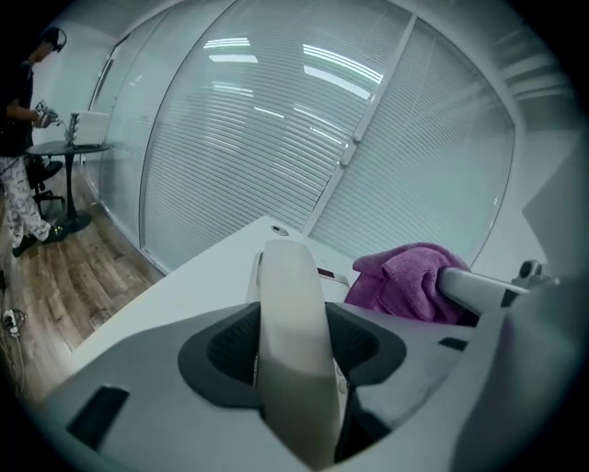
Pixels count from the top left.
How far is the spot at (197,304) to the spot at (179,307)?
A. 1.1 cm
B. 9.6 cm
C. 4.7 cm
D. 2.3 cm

D

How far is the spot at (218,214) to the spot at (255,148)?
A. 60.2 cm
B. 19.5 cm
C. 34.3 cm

C

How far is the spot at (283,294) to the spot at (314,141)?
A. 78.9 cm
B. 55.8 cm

B

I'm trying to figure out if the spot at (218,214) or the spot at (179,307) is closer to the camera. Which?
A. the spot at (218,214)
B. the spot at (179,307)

B

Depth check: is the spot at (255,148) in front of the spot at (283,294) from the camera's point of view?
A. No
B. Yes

A

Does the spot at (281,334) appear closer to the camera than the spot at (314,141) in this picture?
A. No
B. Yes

B

